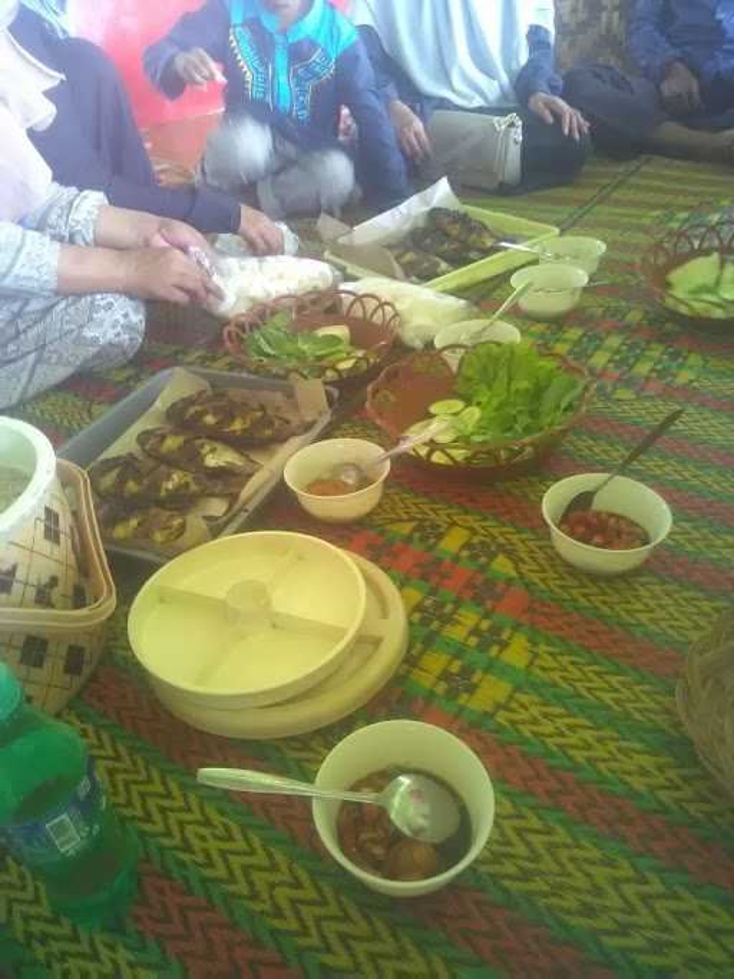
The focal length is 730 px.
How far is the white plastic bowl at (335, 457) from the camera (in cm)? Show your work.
Edge pixels: (283, 471), (390, 471)
True size ≈ 15.4 cm
Apparent size = 390 - 283 = 107 px
Depth = focal length × true size / apparent size = 730 × 15.4 / 107 = 105.1 cm
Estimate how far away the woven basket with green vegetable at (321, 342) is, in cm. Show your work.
Edge pixels: (228, 321), (397, 345)
True size ≈ 33.0 cm
Apparent size = √((397 - 228)² + (345 - 321)²) = 171 px
Depth = focal length × true size / apparent size = 730 × 33.0 / 171 = 140.9 cm
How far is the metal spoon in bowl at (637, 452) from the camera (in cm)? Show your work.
Edge pixels: (565, 517), (674, 410)
True size ≈ 19.5 cm
Apparent size = √((674 - 565)² + (517 - 410)²) = 153 px
Depth = focal length × true size / apparent size = 730 × 19.5 / 153 = 93.0 cm
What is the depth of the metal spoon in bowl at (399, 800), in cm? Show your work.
Edge pixels: (201, 768), (454, 835)
True size ≈ 21.9 cm
Apparent size = √((454 - 201)² + (835 - 768)²) = 262 px
Depth = focal length × true size / apparent size = 730 × 21.9 / 262 = 61.0 cm
